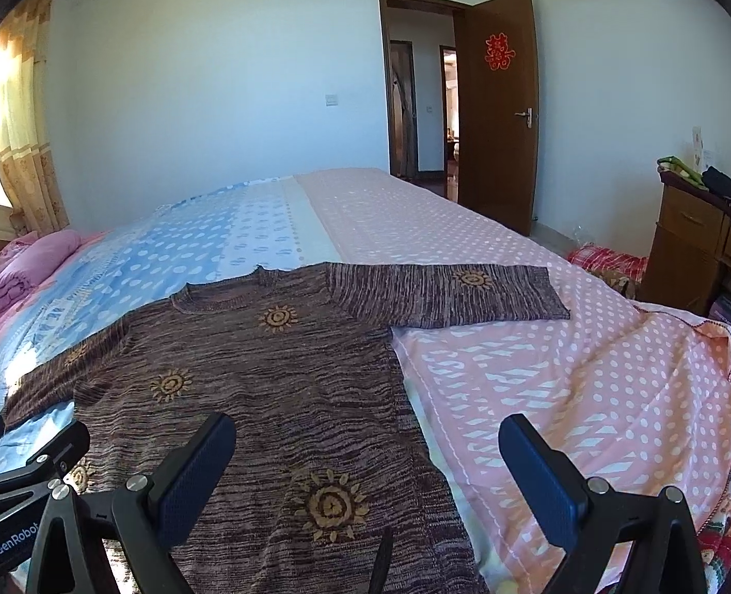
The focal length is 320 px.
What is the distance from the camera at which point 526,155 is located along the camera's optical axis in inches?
76.78

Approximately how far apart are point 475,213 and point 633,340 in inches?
21.15

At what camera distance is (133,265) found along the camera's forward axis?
64.8 centimetres

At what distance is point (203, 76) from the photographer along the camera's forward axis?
1633mm

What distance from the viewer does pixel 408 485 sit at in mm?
184

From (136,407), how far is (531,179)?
2459mm

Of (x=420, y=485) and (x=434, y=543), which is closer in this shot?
(x=434, y=543)

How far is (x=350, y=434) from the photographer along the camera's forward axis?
23.3cm

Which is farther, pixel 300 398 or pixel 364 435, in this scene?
pixel 300 398

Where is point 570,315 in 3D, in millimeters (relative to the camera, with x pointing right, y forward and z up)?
(264, 347, -19)

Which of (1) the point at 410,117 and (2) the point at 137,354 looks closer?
(2) the point at 137,354

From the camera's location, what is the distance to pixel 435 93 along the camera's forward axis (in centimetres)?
359.4

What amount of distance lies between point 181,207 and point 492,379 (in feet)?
4.534

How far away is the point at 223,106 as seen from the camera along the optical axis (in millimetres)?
1805

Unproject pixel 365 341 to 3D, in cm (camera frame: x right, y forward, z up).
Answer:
(0.0, 33.4, -4.7)

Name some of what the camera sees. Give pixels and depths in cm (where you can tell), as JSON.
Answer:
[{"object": "pink dotted sheet", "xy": [596, 371], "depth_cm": 25.1}, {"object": "wooden dresser", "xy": [714, 247]}, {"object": "open door", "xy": [503, 108], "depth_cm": 198.1}]

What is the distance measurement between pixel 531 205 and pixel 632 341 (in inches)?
84.74

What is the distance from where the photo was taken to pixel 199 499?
68mm
